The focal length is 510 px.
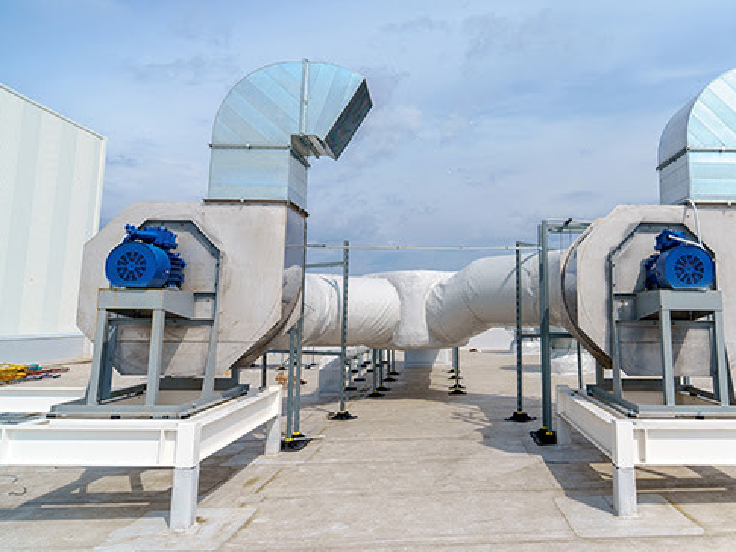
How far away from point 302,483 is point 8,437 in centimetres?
248

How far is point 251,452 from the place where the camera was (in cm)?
655

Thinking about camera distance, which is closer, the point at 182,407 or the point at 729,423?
the point at 729,423

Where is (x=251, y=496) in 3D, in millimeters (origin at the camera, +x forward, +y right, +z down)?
(4852, -1061, 2045)

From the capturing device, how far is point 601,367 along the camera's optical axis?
235 inches

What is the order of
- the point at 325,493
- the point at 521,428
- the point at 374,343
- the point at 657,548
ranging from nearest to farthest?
the point at 657,548 < the point at 325,493 < the point at 521,428 < the point at 374,343

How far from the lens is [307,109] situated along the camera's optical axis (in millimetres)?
5657

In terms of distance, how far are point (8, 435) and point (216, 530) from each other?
1662 millimetres

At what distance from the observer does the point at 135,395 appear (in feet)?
19.0

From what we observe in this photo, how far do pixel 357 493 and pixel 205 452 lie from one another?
1463 millimetres

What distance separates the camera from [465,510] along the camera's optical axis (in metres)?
4.21

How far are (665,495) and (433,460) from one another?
242 cm

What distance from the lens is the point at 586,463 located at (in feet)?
18.1

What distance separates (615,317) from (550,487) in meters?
1.75

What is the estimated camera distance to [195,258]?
17.9 ft

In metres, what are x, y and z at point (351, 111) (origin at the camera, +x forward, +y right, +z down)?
(5.85, -0.18, -1.90)

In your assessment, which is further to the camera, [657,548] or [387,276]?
[387,276]

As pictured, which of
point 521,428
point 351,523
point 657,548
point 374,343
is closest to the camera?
point 657,548

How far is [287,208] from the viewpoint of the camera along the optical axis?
5.59m

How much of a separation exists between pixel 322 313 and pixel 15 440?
17.4 feet

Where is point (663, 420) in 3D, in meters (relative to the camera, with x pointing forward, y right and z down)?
(3.89, 2.40, 1.18)

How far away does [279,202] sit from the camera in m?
5.58

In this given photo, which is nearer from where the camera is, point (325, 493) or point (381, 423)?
point (325, 493)
